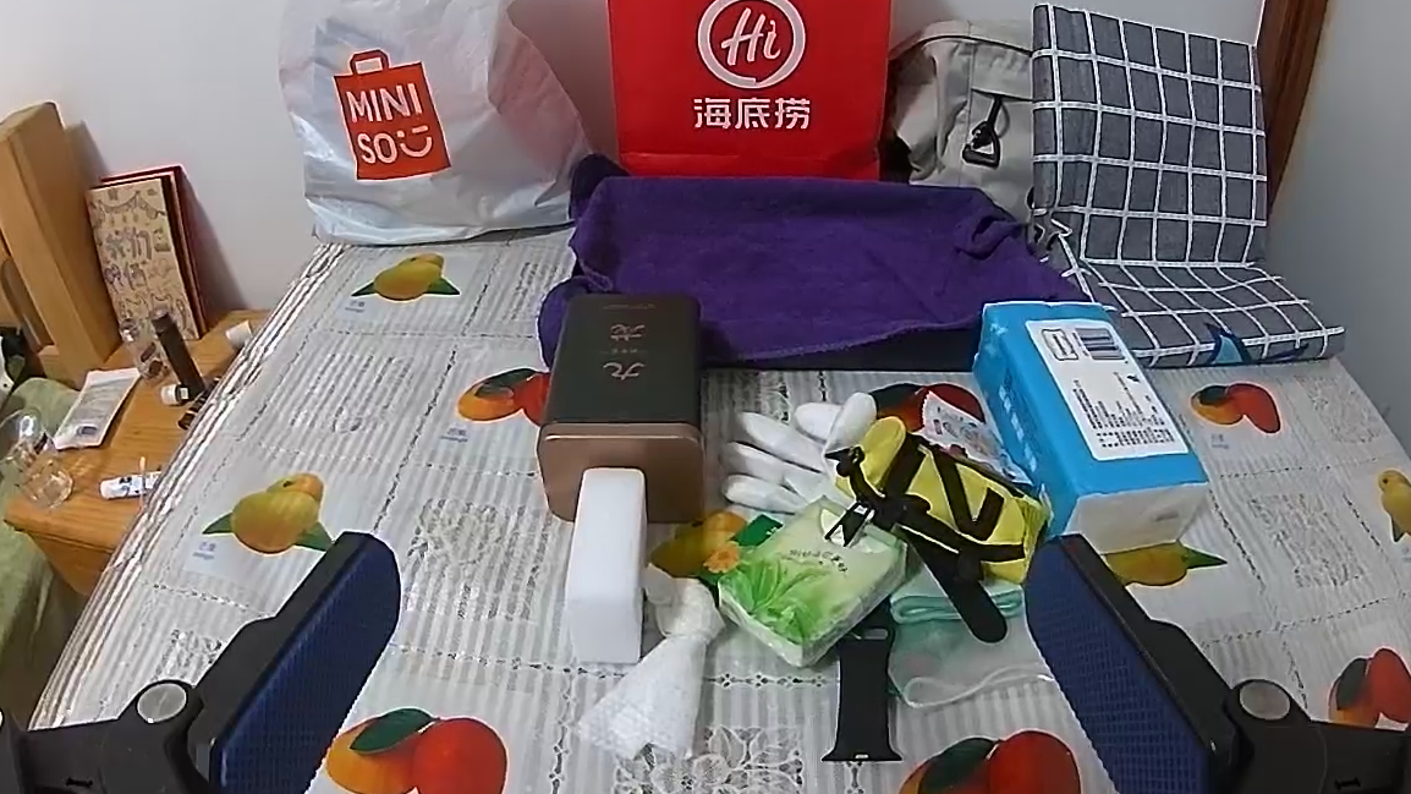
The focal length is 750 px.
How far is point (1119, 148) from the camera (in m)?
0.546
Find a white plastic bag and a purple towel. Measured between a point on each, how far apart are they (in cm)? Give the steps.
White plastic bag: at (431, 118), depth ~ 51.4 cm
Purple towel: at (797, 267), depth ~ 57.6 cm
Difference in the image plane ~ 29.4 cm
Depth difference = 57.6 - 51.4 = 6.2 cm
Straight-line distance = sqrt(difference in the image plane**2 + depth difference**2) = sqrt(29.4**2 + 6.2**2) = 30.0 cm
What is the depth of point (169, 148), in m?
0.714
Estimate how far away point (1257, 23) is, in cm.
64.2
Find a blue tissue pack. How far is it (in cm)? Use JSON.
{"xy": [1082, 422], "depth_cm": 35.8}
